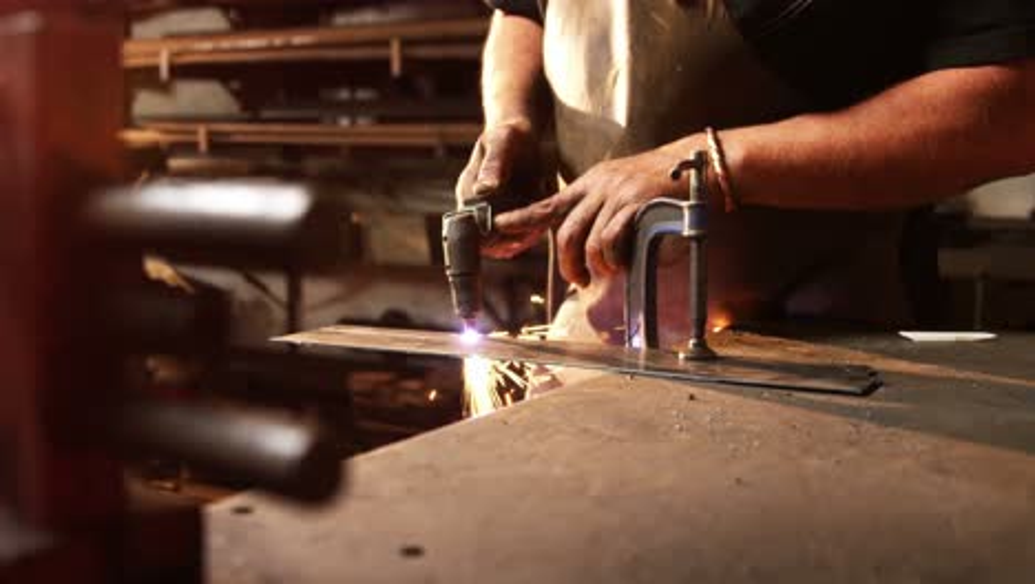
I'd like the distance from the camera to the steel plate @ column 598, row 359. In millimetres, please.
1296 millimetres

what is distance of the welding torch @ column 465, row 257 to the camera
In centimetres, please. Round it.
148 centimetres

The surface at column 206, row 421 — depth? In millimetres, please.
766 millimetres

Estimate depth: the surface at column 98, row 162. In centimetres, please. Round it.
78 centimetres

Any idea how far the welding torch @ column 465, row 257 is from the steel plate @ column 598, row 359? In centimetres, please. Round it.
23 centimetres

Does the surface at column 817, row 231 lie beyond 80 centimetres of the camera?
yes

